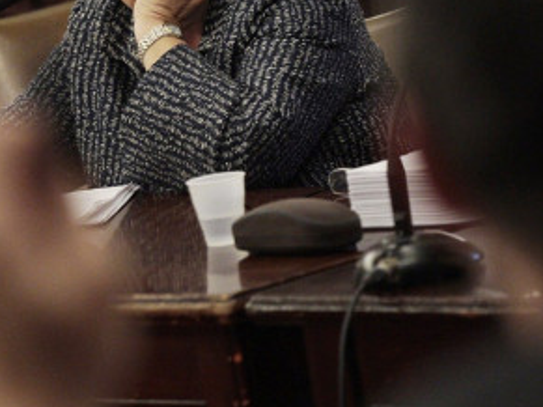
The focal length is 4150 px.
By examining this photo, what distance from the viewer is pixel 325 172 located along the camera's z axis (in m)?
5.83

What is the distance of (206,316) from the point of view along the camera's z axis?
451cm

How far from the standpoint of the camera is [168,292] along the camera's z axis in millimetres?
4612

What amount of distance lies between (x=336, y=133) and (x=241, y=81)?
18 centimetres

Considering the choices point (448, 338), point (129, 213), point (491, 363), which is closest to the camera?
point (491, 363)

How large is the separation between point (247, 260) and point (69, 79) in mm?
1581

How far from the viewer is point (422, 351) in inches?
168

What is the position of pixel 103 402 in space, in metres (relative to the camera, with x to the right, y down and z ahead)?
(-0.07, 0.09, 1.83)

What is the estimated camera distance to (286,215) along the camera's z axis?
15.6 feet

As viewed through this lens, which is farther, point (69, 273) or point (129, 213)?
point (129, 213)

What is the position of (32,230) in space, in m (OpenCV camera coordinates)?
(-0.10, 0.01, 1.78)

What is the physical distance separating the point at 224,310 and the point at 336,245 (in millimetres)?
307

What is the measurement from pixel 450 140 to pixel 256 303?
9.16 ft

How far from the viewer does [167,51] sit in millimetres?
5929

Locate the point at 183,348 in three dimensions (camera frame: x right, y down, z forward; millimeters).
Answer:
(-97, 160, 4608)

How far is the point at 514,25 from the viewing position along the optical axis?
5.11 feet

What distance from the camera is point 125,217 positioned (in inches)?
219

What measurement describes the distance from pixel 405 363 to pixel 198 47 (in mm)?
1840

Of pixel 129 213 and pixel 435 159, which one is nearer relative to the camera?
pixel 435 159

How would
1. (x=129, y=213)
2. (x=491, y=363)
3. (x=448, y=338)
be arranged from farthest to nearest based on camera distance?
(x=129, y=213)
(x=448, y=338)
(x=491, y=363)

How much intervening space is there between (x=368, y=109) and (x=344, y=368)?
1797 millimetres

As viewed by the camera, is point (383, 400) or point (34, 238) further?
point (383, 400)

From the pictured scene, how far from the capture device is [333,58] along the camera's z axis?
19.1 ft
